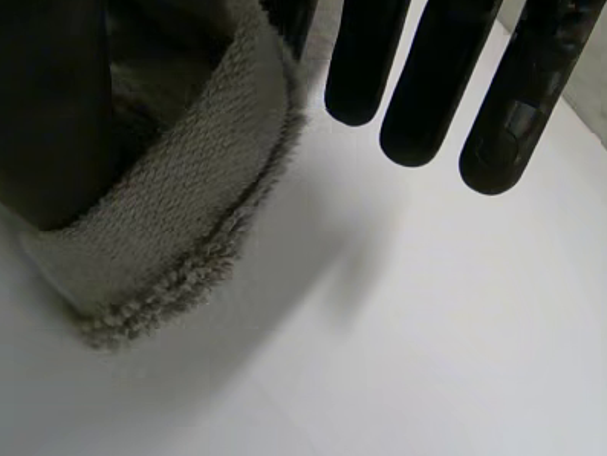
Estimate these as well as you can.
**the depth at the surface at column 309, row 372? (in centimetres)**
around 15.8 centimetres

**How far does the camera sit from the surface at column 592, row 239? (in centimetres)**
around 38.5 centimetres

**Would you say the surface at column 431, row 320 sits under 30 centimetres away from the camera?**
yes

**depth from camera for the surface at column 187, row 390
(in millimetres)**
around 131 millimetres

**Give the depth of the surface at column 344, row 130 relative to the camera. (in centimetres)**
around 23.9 centimetres

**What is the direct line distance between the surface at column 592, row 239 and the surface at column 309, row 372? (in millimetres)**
around 294 millimetres

